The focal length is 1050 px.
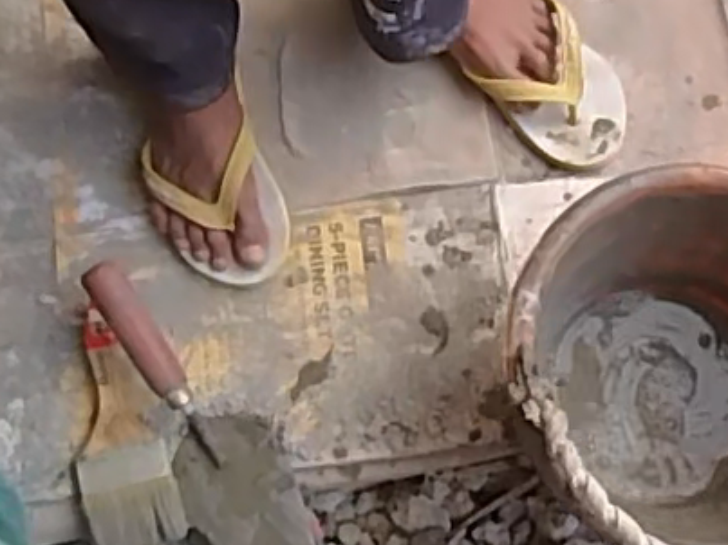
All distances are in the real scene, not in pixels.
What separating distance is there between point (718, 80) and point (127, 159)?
0.514 metres

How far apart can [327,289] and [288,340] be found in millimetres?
54

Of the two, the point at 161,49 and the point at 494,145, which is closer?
the point at 161,49

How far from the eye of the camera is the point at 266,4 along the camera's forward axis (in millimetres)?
971

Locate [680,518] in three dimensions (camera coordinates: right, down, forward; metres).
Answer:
(0.236, 0.184, 0.780)

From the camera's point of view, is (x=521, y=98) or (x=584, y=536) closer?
(x=584, y=536)

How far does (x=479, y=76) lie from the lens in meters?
0.886

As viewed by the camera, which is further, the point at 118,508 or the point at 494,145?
the point at 494,145

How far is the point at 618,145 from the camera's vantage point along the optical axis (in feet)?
2.916

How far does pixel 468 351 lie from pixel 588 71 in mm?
258

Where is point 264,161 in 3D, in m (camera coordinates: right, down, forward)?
(-0.084, -0.094, 0.895)

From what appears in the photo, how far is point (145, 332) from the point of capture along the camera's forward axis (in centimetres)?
80.6

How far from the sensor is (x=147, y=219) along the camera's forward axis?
2.990 ft

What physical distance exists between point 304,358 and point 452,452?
0.142 meters

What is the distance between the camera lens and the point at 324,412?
84.7 centimetres

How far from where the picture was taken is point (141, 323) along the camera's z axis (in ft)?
2.658

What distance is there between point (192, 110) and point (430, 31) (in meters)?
0.198

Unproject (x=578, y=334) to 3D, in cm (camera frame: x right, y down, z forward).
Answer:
(16.9, 4.9, 82.9)

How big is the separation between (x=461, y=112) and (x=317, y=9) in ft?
0.549

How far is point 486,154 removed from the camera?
0.903 metres

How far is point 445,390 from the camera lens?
843 millimetres
